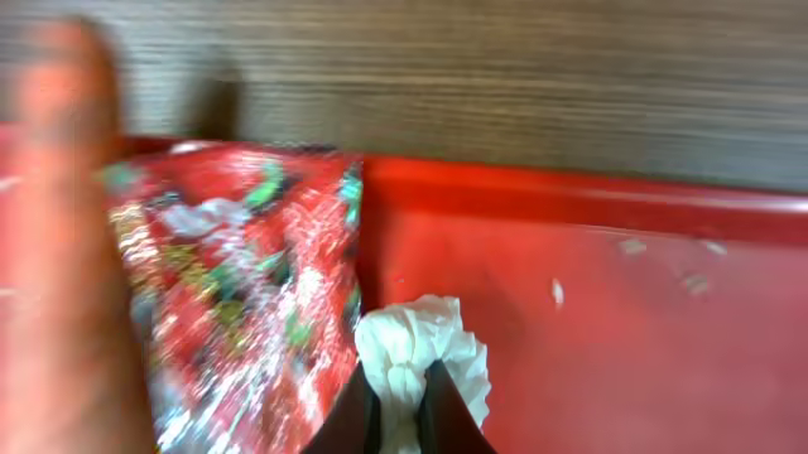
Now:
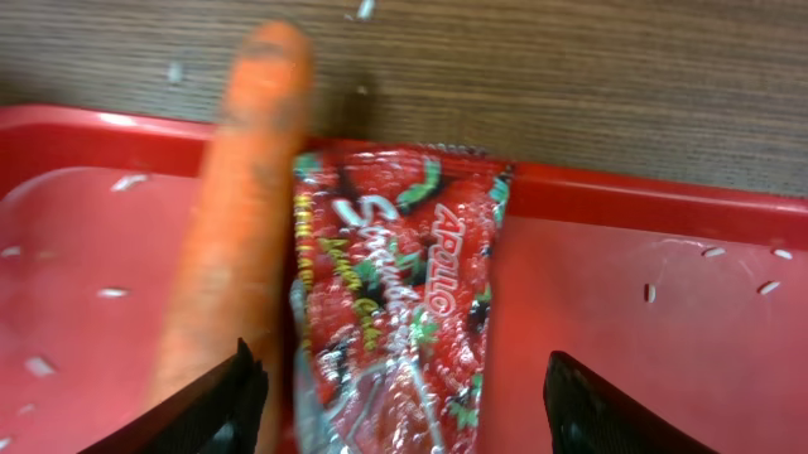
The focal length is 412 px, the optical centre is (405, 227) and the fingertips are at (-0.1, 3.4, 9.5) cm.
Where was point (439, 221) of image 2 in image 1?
[291, 222]
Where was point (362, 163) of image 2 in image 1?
[194, 166]
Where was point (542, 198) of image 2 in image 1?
[413, 192]
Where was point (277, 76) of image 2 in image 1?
[65, 83]
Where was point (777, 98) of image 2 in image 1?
[707, 65]
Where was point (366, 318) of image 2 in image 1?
[227, 325]
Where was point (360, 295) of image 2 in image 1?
[218, 302]
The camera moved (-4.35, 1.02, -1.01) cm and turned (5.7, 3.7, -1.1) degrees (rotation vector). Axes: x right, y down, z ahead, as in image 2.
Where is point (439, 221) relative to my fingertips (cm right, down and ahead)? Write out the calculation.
Same point in image 1: (291, 222)
Lens distortion: small
With the camera's turn undone = (291, 222) rotated by (-5.7, -3.7, 1.1) degrees = (261, 261)
Parallax in x = 261 − 439 = -178 px
Pixels from centre = 261 − 405 = -144 px
Depth = (focal length × move right − pixels from centre × move ahead) / parallax = (412 × (-4.35) − (-144) × (-1.01)) / (-178) = (-1792.2 − 145.44) / (-178) = -1937.64 / (-178) = 10.9 cm
Right of the camera = (x − centre x) × depth / focal length = (439 − 405) × 10.9 / 412 = 0.9 cm
Down from the camera = (y − centre y) × depth / focal length = (221 − 227) × 10.9 / 412 = -0.2 cm
Offset = (right, down, depth) − fingertips = (0.9, -0.2, 10.9) − (-0.1, 3.4, 9.5) = (1.0, -3.6, 1.4) cm
Would the fingertips close on that exact spot? no
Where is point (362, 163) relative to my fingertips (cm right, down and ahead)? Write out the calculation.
Same point in image 1: (194, 166)
Lens distortion: small
With the camera's turn undone = (194, 166) rotated by (-5.7, -3.7, 1.1) degrees = (163, 202)
Parallax in x = 163 − 362 = -199 px
Pixels from centre = 163 − 405 = -242 px
Depth = (focal length × move right − pixels from centre × move ahead) / parallax = (412 × (-4.35) − (-242) × (-1.01)) / (-199) = (-1792.2 − 244.42) / (-199) = -2036.62 / (-199) = 10.2 cm
Right of the camera = (x − centre x) × depth / focal length = (362 − 405) × 10.2 / 412 = -1.1 cm
Down from the camera = (y − centre y) × depth / focal length = (163 − 227) × 10.2 / 412 = -1.6 cm
Offset = (right, down, depth) − fingertips = (-1.1, -1.6, 10.2) − (-0.1, 3.4, 9.5) = (-1.0, -5.0, 0.7) cm
Would the fingertips close on that exact spot? no
